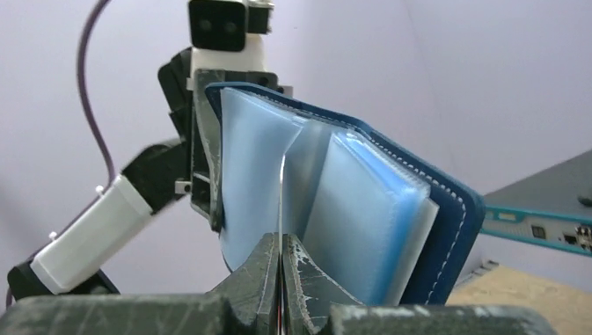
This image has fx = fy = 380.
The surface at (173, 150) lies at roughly 352 millimetres from the camera.
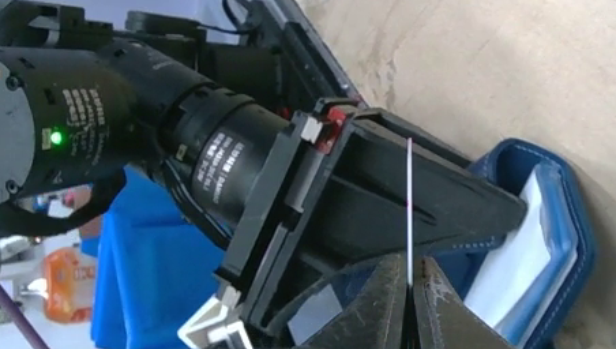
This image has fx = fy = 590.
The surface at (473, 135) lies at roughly 302 millimetres from the camera.
